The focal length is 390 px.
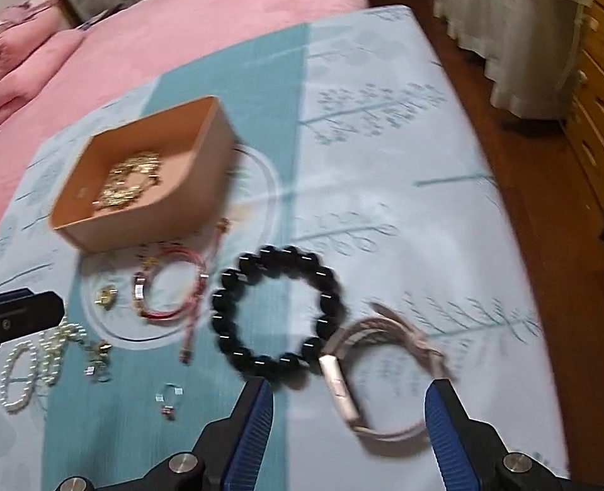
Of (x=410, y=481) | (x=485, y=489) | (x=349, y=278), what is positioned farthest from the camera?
(x=349, y=278)

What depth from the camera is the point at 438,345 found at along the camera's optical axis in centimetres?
23.6

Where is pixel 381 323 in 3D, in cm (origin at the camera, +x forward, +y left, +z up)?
(23.9, -5.1, -4.9)

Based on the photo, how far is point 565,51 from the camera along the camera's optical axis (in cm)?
92.9

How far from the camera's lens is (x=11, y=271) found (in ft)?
1.542

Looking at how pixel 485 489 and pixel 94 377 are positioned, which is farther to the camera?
pixel 94 377

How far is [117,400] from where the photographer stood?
0.934ft

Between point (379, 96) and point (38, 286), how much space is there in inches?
18.68

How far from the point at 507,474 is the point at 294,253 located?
24.7cm

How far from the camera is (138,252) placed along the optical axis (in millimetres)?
377

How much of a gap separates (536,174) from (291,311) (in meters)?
1.221

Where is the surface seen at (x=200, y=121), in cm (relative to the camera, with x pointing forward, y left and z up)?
(43.0, 12.0, 14.6)

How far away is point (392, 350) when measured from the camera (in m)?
0.244

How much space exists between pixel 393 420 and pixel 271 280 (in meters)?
0.142

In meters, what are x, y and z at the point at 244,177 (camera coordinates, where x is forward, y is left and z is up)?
(0.391, 0.059, 0.070)

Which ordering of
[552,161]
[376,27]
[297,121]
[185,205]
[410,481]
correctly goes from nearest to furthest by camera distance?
1. [410,481]
2. [185,205]
3. [297,121]
4. [376,27]
5. [552,161]

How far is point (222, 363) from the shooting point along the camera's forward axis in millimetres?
280

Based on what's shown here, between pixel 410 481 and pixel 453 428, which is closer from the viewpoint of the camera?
pixel 453 428

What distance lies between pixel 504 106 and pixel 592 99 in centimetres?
45.1

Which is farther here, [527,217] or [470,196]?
[527,217]

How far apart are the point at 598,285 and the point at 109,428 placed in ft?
3.905

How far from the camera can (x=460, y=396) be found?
21.3 cm

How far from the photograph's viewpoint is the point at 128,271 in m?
0.367
